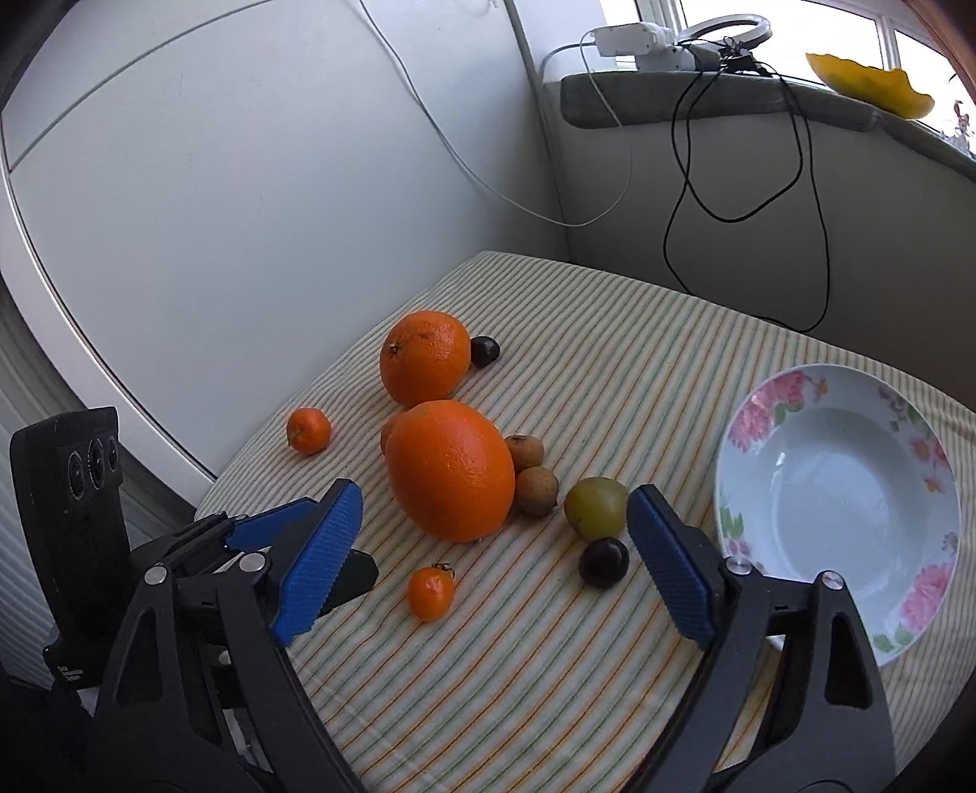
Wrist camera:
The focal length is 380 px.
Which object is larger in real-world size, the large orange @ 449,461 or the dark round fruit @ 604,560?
the large orange
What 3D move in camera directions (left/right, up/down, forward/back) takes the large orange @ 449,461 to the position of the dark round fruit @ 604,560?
right by 7 cm, down by 4 cm and back by 2 cm
